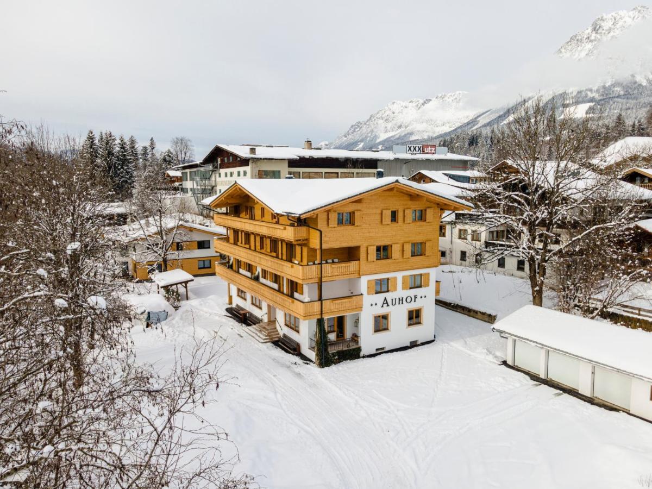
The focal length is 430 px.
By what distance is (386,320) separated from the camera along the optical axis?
25922mm

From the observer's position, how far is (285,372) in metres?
22.8

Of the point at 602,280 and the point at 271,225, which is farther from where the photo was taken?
the point at 602,280

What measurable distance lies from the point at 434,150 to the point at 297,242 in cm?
5490

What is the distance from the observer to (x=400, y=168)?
6894 cm

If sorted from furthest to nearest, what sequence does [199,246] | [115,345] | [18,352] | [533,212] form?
[199,246], [533,212], [115,345], [18,352]

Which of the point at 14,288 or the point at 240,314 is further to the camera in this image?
the point at 240,314

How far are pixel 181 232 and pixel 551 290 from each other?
34.5m

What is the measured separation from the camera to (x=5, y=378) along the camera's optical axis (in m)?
6.71

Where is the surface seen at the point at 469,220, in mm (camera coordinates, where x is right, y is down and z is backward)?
(14444, -2384, -43125)

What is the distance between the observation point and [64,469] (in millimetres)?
7457

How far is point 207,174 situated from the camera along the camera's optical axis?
65500mm

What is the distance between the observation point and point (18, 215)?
11836 mm

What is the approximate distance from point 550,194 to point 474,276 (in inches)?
571

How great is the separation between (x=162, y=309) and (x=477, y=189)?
24.7 metres

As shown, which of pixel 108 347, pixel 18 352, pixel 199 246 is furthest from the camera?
pixel 199 246

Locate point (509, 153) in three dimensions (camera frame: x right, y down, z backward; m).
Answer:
(12.01, -5.96, -27.98)

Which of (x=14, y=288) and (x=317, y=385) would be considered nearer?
(x=14, y=288)

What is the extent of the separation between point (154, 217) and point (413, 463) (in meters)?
36.1

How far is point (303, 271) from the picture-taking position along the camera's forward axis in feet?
76.5

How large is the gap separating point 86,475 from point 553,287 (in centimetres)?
2932

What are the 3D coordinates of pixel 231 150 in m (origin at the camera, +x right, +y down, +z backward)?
(-12.78, -12.71, -57.97)

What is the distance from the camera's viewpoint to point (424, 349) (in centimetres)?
2612
